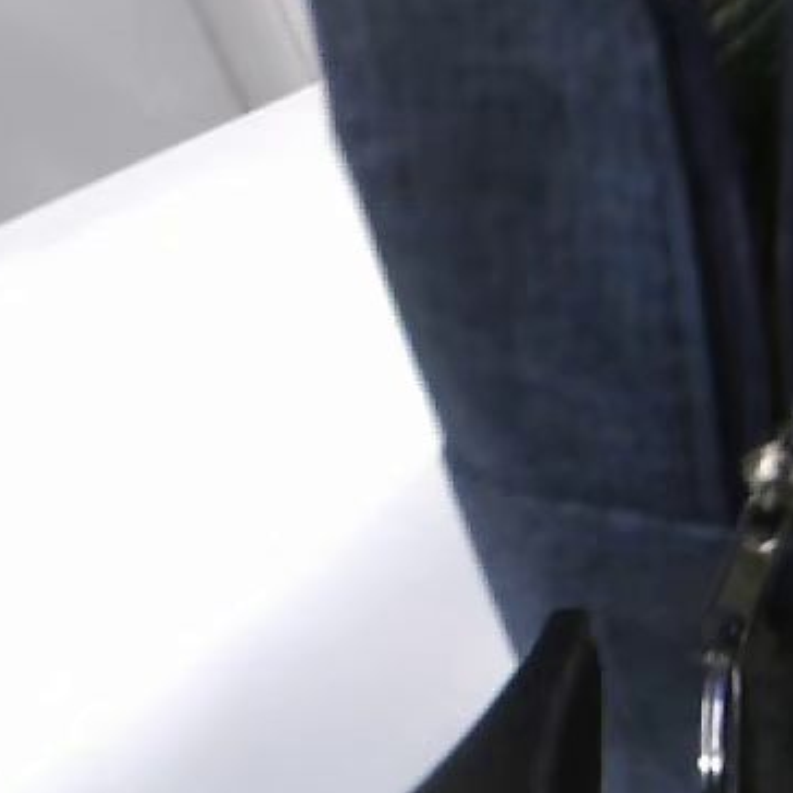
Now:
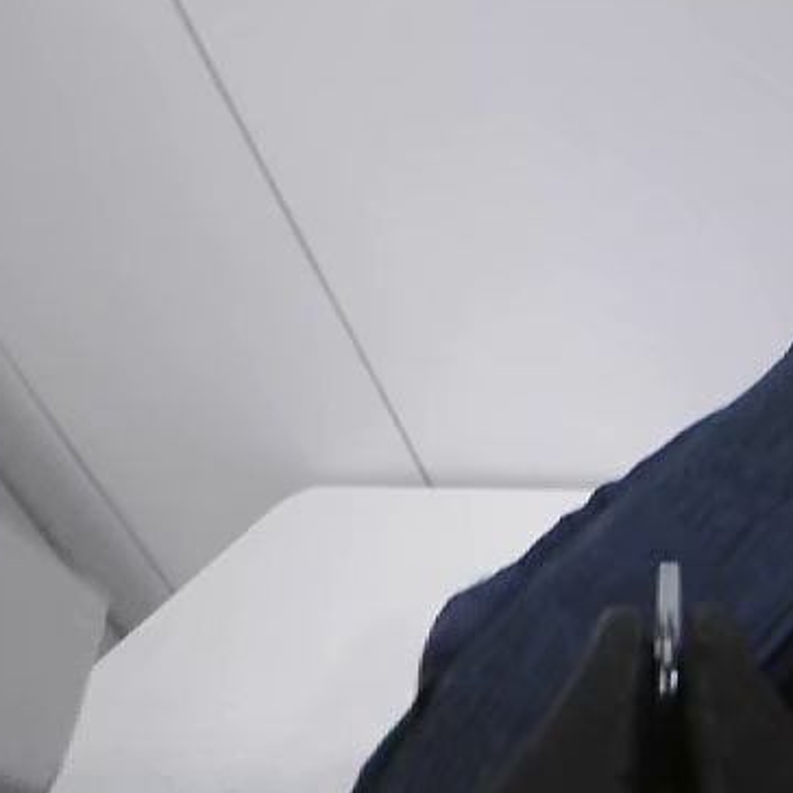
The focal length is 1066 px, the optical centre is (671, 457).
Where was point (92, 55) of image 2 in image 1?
out of view
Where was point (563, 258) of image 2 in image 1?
out of view
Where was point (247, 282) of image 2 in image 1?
out of view
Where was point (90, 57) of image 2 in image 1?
out of view
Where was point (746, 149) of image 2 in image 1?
out of view
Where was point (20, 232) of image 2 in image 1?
out of view
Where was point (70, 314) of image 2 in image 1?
out of view
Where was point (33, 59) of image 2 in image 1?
out of view
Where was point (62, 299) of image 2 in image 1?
out of view
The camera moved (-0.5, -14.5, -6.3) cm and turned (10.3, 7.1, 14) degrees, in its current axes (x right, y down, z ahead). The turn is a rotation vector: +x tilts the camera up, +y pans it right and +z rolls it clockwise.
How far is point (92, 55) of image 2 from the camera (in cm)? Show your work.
In image 1: out of view, so can't triangulate
Estimated depth ≈ 65.3 cm
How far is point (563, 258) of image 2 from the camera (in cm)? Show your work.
In image 1: out of view, so can't triangulate
Estimated depth ≈ 58.6 cm
